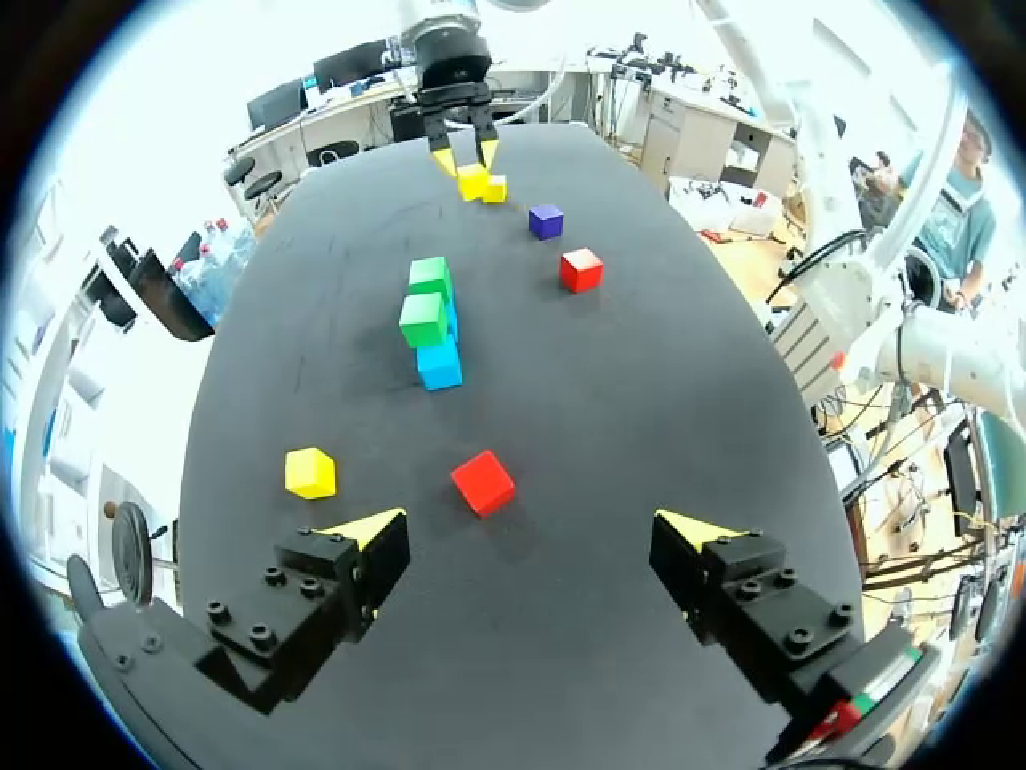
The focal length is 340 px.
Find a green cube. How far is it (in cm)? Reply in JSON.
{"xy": [422, 320], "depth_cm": 23.0}
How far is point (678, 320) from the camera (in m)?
0.31
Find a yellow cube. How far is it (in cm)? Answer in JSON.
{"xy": [308, 466], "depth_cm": 20.5}
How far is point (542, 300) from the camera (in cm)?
31.9
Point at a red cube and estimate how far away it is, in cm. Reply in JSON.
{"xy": [483, 480], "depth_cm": 20.5}
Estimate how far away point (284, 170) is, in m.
2.03
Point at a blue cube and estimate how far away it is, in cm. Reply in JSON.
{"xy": [440, 368], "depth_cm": 24.8}
